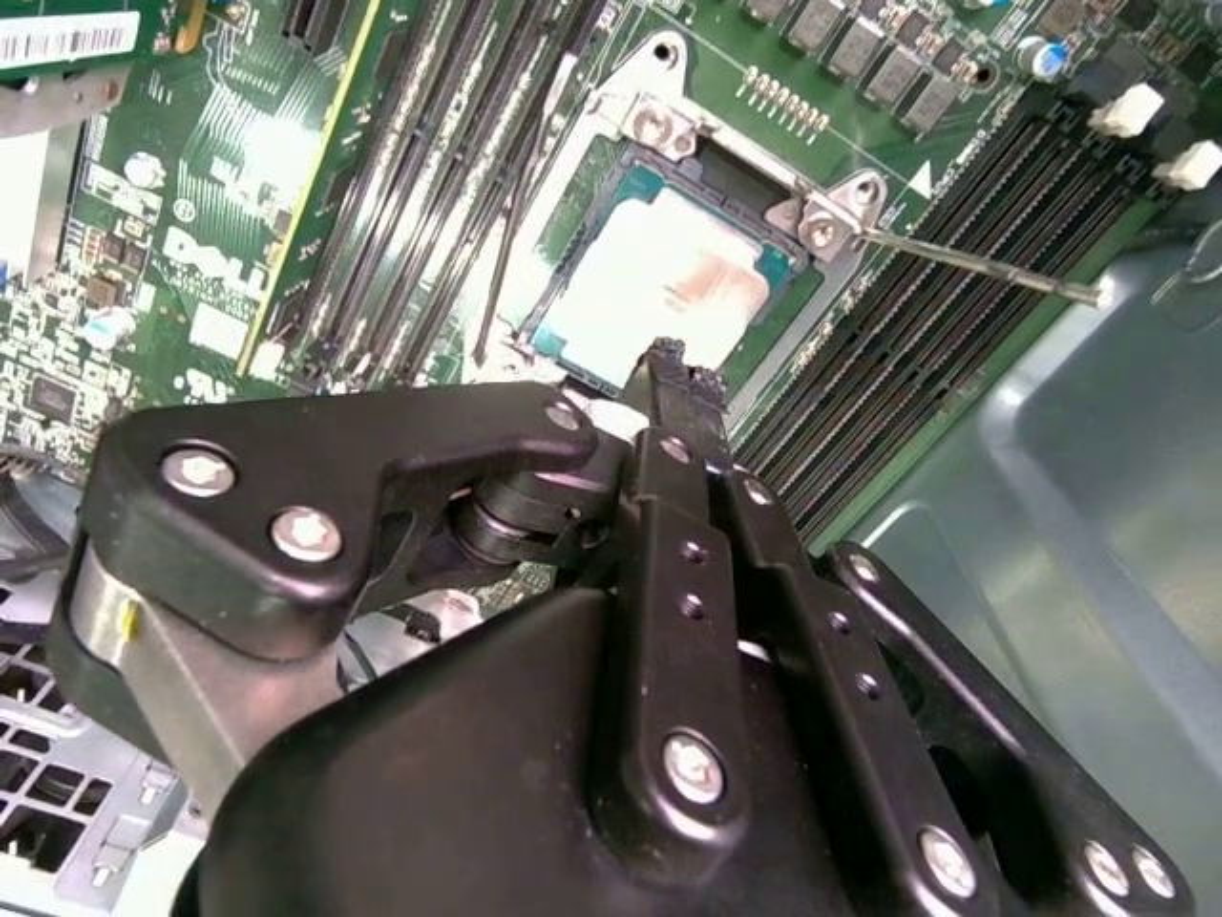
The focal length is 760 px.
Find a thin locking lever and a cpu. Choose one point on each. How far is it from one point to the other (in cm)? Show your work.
Thin locking lever: at (974, 266), depth ≈ 13.9 cm
Cpu: at (652, 277), depth ≈ 18.1 cm
Offset in the image plane ≈ 5.8 cm
Depth offset = 18.1 - 13.9 = 4.2 cm
Total distance = √(offset in the image plane² + depth offset²) = √(5.8² + 4.2²) = 7.2 cm
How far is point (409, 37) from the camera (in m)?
0.158
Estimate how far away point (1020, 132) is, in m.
0.166
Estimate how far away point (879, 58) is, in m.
0.158
